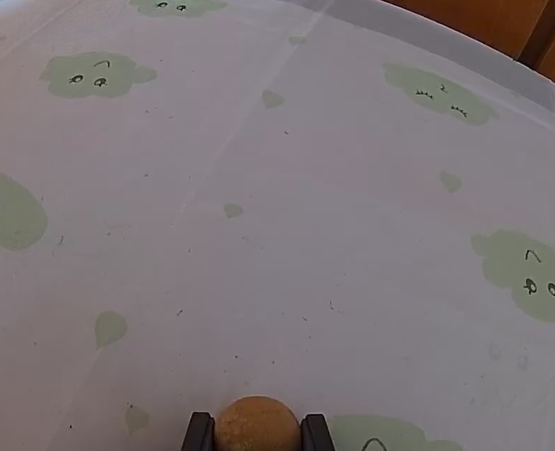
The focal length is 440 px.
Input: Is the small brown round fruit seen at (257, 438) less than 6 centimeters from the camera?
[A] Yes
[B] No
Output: [B] No
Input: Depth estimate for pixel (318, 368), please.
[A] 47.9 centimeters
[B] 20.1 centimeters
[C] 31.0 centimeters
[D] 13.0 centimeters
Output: [D] 13.0 centimeters
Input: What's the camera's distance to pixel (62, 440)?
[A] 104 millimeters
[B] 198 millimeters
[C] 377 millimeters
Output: [A] 104 millimeters
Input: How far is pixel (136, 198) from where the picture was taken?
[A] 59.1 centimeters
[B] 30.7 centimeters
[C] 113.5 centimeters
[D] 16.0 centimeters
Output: [D] 16.0 centimeters
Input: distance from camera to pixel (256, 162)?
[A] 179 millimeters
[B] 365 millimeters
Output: [A] 179 millimeters
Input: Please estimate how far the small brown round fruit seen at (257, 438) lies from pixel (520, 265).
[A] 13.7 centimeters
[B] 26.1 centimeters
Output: [A] 13.7 centimeters
